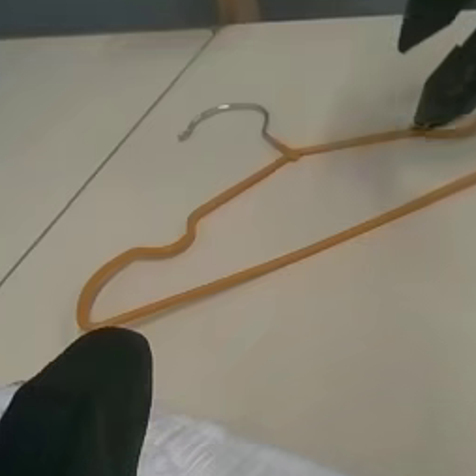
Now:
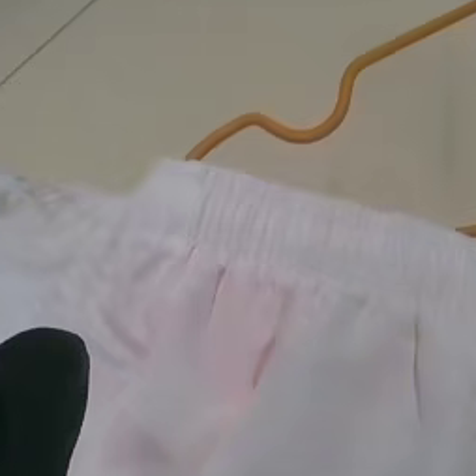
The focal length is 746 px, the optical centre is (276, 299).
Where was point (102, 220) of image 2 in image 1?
[196, 449]
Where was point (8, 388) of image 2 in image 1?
on the gripper
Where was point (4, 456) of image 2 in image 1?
on the gripper
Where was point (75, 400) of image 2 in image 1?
on the gripper
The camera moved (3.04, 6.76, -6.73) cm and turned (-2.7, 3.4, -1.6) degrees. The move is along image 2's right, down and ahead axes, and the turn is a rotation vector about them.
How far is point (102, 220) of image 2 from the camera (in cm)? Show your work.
In image 1: (196, 449)
Lens distortion: small
Without the rotation = (196, 449) rotated by (2.7, -3.4, 1.6) degrees = (148, 411)
Disparity in y = 411 - 220 = 191 px
Pixels from centre = 411 - 299 = 112 px
Depth = (focal length × move down - pixels from centre × move ahead) / disparity = (746 × 6.76 - 112 × (-6.73)) / 191 = (5042.96 - (-753.76)) / 191 = 5796.72 / 191 = 30.3 cm
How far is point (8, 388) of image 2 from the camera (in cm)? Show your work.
In image 1: it moves with the camera, so can't triangulate
Estimated depth ≈ 7.9 cm
